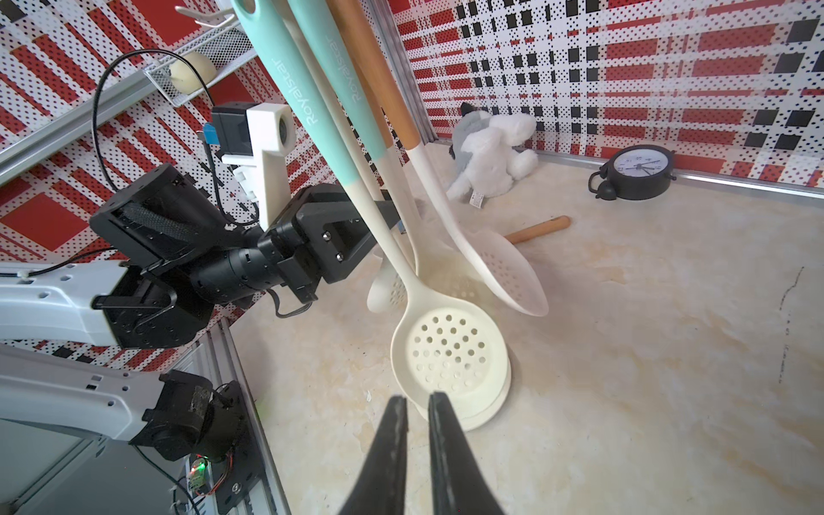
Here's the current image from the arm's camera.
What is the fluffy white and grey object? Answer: It is a stuffed toy animal.
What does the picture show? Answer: A robot arm's gripper is beside several long-handled kitchen utensils above a pale tabletop, with a stuffed toy and a round black clock near a plaid-patterned backdrop.
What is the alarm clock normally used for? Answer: Telling time and waking people up.
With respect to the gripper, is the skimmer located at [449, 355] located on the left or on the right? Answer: right
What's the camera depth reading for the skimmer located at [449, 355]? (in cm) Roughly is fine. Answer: about 27 centimetres
